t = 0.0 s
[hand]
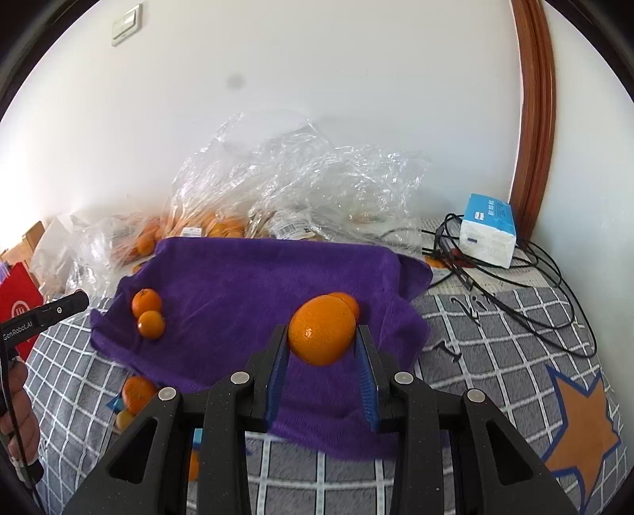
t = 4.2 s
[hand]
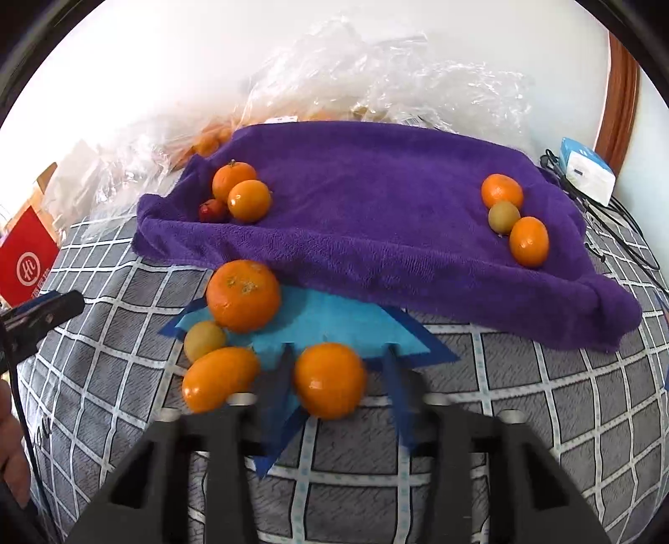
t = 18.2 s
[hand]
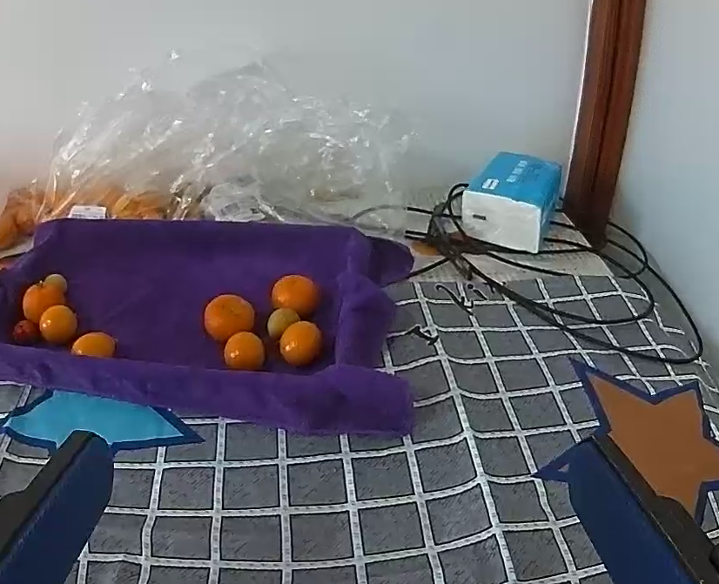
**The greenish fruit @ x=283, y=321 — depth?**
roughly 42.3 centimeters

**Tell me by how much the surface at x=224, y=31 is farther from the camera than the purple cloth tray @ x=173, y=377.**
roughly 19.4 centimeters

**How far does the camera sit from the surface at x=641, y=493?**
roughly 8.3 centimeters

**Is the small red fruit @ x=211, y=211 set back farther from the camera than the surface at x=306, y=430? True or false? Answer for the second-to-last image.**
true

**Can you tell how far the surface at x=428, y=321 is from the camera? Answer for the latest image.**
roughly 45.3 centimeters

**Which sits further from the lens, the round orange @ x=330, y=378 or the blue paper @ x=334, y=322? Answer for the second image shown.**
the blue paper

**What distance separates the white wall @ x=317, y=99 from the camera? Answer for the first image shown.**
roughly 32.4 centimeters

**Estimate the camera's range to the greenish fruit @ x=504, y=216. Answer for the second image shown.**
roughly 15.7 centimeters

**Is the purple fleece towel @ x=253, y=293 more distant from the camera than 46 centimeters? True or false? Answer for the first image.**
false

